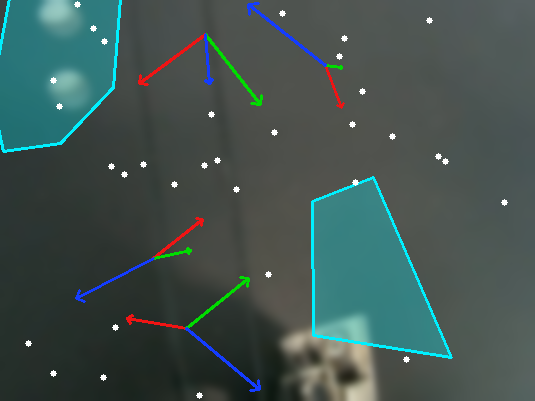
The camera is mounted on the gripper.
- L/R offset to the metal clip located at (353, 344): Right by 18 mm
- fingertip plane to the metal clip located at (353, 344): 17 mm
